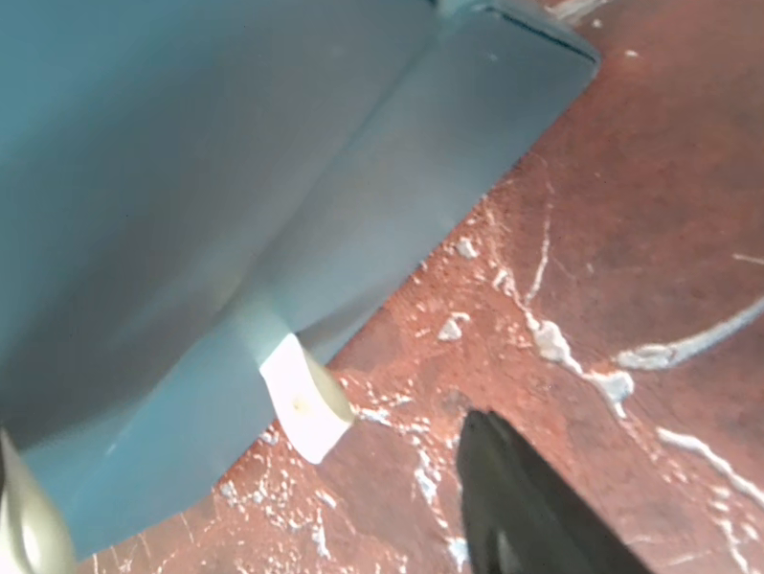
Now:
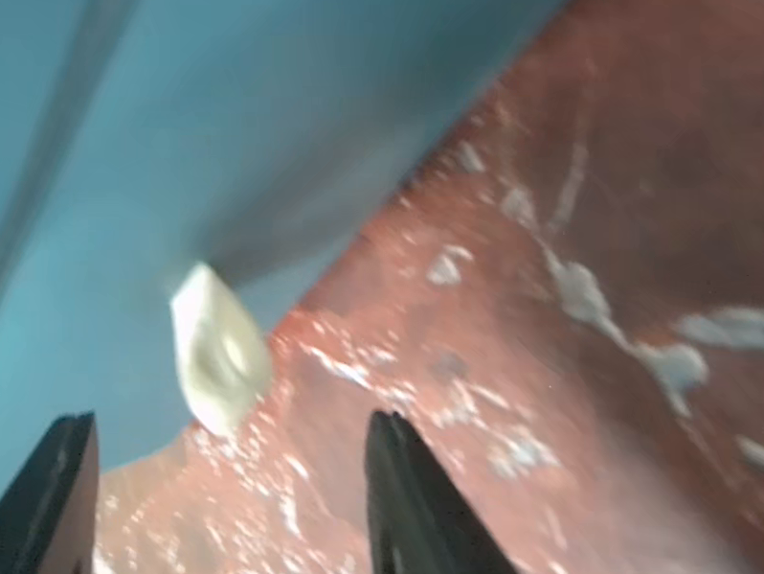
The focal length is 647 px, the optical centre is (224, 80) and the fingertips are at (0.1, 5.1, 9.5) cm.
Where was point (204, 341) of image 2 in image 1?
[300, 392]
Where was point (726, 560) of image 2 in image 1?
[654, 508]
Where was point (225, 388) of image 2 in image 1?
[319, 429]
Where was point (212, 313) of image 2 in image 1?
[305, 370]
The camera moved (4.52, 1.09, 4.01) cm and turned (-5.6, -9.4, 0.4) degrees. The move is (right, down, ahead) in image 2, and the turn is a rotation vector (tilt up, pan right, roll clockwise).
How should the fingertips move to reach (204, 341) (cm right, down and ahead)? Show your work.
In image 1: (300, 392)
Lens distortion: small
Corrected for the turn = (300, 392) rotated by (5.6, 9.4, -0.4) degrees = (407, 325)
Shift in x = 407 - 204 = 203 px
Pixels from centre = 407 - 224 = 183 px
Depth = (focal length × move right - pixels from centre × move ahead) / shift = (647 × 4.52 - 183 × 4.01) / 203 = (2924.44 - 733.83) / 203 = 2190.61 / 203 = 10.8 cm
Right of the camera ≈ -0.3 cm
Down from the camera ≈ 4.1 cm
Offset = (right, down, depth) - fingertips = (-0.3, 4.1, 10.8) - (0.1, 5.1, 9.5) = (-0.4, -1.0, 1.3) cm
Would closing now pinch that exact spot? no
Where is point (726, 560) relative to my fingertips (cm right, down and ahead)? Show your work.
In image 1: (654, 508)
Lens distortion: small, but non-square pixels can throw off triangulation
Depth ≈ 8.5 cm
Right of the camera ≈ 6.6 cm
Down from the camera ≈ 5.9 cm
Offset = (right, down, depth) - fingertips = (6.6, 5.9, 8.5) - (0.1, 5.1, 9.5) = (6.5, 0.8, -1.0) cm
Would closing now pinch that exact spot? no
